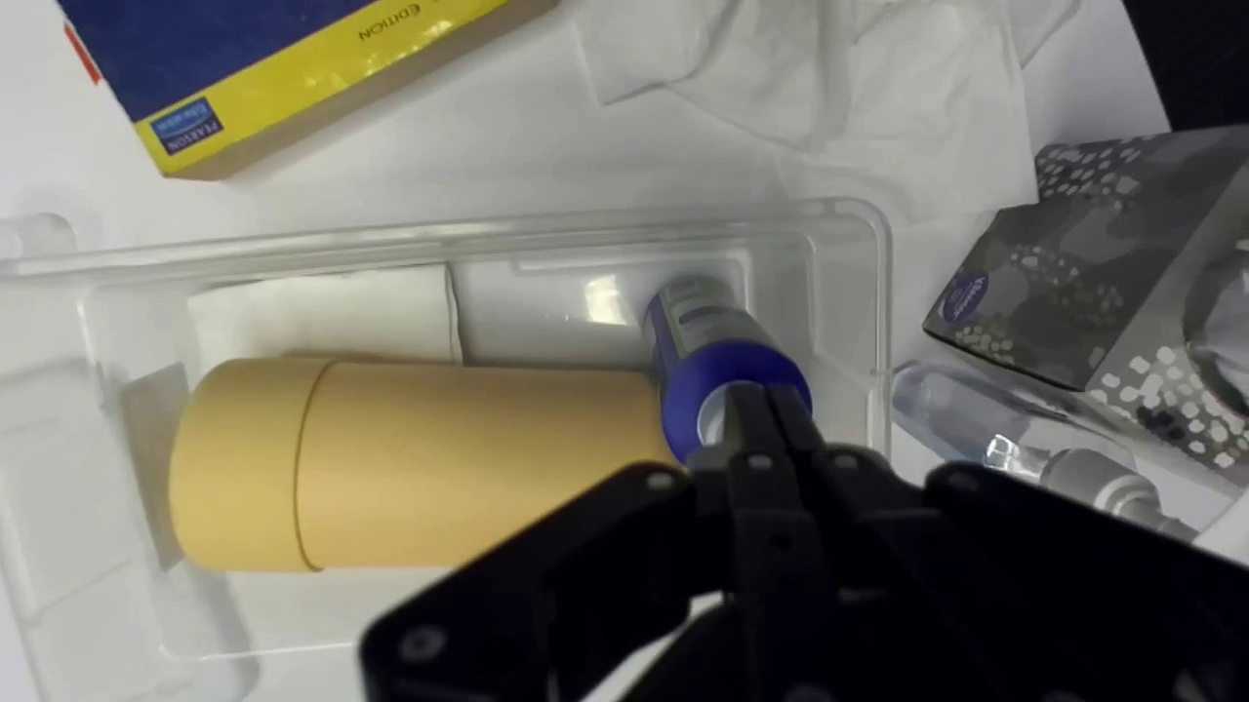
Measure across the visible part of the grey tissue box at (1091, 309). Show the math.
True span ≈ 13.0 cm
Opposite edges: (932, 309), (1209, 309)
Span in pixels = 1209 − 932 = 277 px
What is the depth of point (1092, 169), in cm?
32.3
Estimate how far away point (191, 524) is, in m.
0.288
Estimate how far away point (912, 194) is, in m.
0.365
